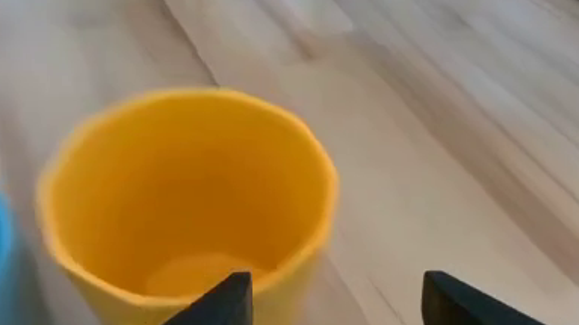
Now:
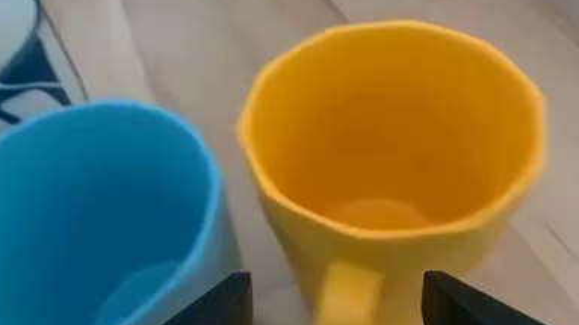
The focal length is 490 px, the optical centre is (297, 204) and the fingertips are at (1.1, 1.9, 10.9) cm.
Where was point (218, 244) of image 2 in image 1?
[5, 308]
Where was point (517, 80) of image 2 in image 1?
[314, 149]
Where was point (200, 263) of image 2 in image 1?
out of view
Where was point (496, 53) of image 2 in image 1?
[304, 126]
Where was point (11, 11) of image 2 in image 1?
out of view
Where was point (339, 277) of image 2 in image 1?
out of view
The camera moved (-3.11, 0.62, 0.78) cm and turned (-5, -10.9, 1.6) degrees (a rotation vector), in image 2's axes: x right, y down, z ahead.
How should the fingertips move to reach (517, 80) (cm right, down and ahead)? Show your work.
In image 1: (314, 149)
Lens distortion: small
With the camera's turn undone = (314, 149) rotated by (5, 10.9, -1.6) degrees = (408, 101)
Shift in x = 408 - 517 = -109 px
Pixels from centre = 408 - 297 = 111 px
Depth = (focal length * move right - pixels from centre * move ahead) / shift = (490 * (-3.11) - 111 * 0.78) / (-109) = (-1523.9 - 86.58) / (-109) = -1610.48 / (-109) = 14.8 cm
Right of the camera = (x - centre x) * depth / focal length = (517 - 297) * 14.8 / 490 = 6.6 cm
Down from the camera = (y - centre y) * depth / focal length = (80 - 204) * 14.8 / 490 = -3.7 cm
From the fingertips = (right, down, depth) - fingertips = (6.6, -3.7, 14.8) - (1.1, 1.9, 10.9) = (5.5, -5.6, 3.9) cm
Between the fingers? no
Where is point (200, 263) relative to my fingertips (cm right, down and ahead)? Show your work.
In image 1: out of view, so can't triangulate
Depth by eye: about 12.5 cm
Right of the camera = (x - centre x) * depth / focal length = (200 - 297) * 12.5 / 490 = -2.5 cm
Down from the camera = (y - centre y) * depth / focal length = (263 - 204) * 12.5 / 490 = 1.5 cm
From the fingertips = (right, down, depth) - fingertips = (-2.5, 1.5, 12.5) - (1.1, 1.9, 10.9) = (-3.6, -0.4, 1.6) cm
Between the fingers? no
